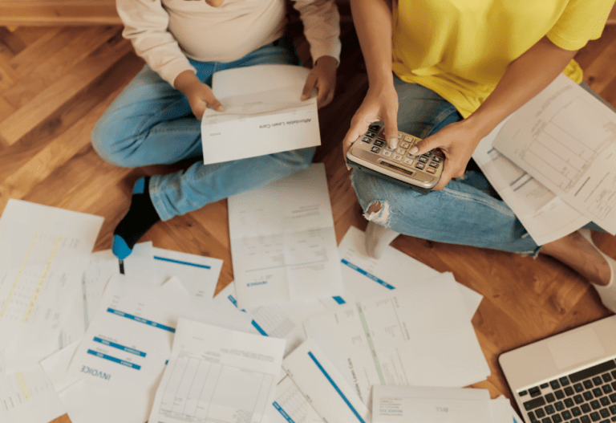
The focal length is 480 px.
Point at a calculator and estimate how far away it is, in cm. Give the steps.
Pixel: (395, 160)
Edges: (352, 144), (439, 175)
Span in the image = √((439 - 352)² + (175 - 144)²) = 92 px
Actual span ≈ 14.1 cm
Distance from the camera = focal length × actual span / span in the image = 480 × 14.1 / 92 = 73.6 cm
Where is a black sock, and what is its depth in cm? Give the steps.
Pixel: (135, 220)
Edges: (119, 258), (149, 176)
Span in the image = √((149 - 119)² + (258 - 176)²) = 87 px
Actual span ≈ 17.6 cm
Distance from the camera = focal length × actual span / span in the image = 480 × 17.6 / 87 = 97.1 cm
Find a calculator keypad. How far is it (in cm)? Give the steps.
Pixel: (402, 151)
Edges: (363, 135), (440, 167)
Span in the image = √((440 - 363)² + (167 - 135)²) = 83 px
Actual span ≈ 12.7 cm
Distance from the camera = focal length × actual span / span in the image = 480 × 12.7 / 83 = 73.4 cm
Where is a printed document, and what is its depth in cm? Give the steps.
Pixel: (402, 339)
Edges: (307, 335), (477, 341)
Span in the image = √((477 - 307)² + (341 - 335)²) = 170 px
Actual span ≈ 32.2 cm
Distance from the camera = focal length × actual span / span in the image = 480 × 32.2 / 170 = 90.9 cm
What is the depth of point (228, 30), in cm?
91.6
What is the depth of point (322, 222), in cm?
99.7
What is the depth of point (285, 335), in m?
0.921
